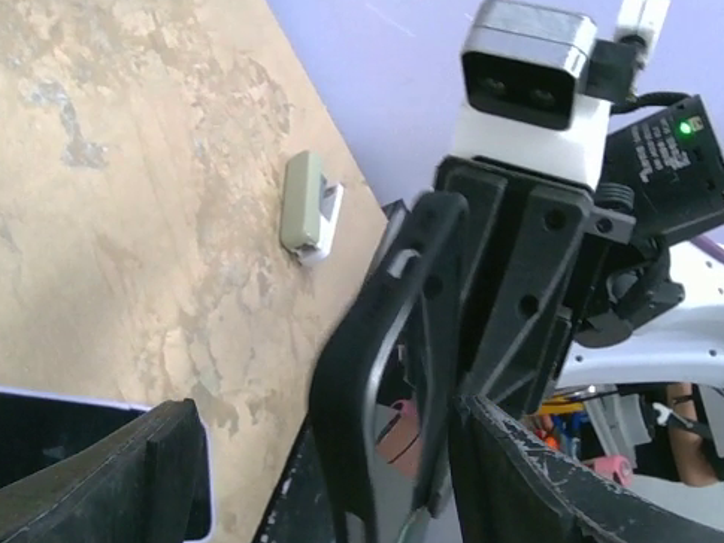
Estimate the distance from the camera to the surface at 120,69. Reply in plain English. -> The surface at 120,69 lies at roughly 43.6 cm from the camera.
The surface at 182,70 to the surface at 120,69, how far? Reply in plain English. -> Taking depth into account, the surface at 182,70 and the surface at 120,69 are 7.1 cm apart.
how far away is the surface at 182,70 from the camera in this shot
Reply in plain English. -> The distance from the camera to the surface at 182,70 is 50.0 cm.
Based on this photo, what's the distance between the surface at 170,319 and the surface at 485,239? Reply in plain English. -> The distance of the surface at 170,319 from the surface at 485,239 is about 23.6 cm.
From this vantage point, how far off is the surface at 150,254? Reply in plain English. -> Along the camera's viewing axis, the surface at 150,254 is 40.6 cm out.
